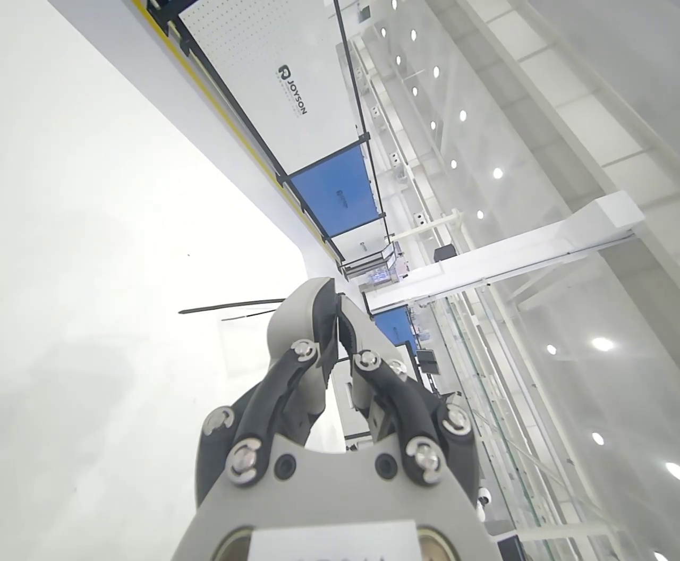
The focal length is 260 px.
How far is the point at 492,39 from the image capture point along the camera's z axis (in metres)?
3.038

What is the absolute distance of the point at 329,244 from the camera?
3.379 metres

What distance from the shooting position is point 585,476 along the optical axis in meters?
3.458

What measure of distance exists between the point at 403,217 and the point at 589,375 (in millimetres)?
4059

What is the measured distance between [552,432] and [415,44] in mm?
7582

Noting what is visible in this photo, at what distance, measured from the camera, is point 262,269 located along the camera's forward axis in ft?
1.569

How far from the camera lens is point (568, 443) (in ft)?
12.160

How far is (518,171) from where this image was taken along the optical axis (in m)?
3.539

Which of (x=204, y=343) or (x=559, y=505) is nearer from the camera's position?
(x=204, y=343)

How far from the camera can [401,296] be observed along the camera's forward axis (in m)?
3.891

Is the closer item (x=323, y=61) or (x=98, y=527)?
(x=98, y=527)

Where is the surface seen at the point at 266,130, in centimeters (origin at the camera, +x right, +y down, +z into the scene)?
(-58.1, -138.5, 200.3)

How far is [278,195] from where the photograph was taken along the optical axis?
88.88 inches

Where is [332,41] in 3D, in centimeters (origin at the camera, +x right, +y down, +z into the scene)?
(-2.4, -170.9, 158.1)

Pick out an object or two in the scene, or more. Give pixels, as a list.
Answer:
- thin black strand (244, 304)

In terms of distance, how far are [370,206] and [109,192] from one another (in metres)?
2.840

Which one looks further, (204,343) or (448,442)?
(204,343)

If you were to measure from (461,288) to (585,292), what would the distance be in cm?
150.7
